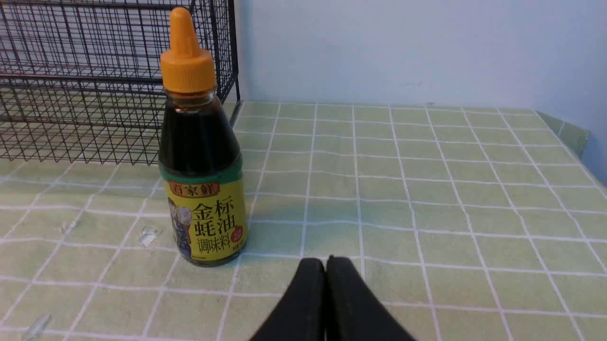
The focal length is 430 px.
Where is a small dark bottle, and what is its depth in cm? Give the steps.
Pixel: (199, 157)
Opposite edges: (170, 26), (222, 263)
Size in the image = √((222 - 170)² + (263 - 26)²) = 243 px
Actual size ≈ 16.6 cm
Depth = focal length · actual size / size in the image = 430 · 16.6 / 243 = 29.4 cm
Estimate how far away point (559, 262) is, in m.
0.34
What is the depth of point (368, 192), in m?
0.40
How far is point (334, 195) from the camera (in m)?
0.40
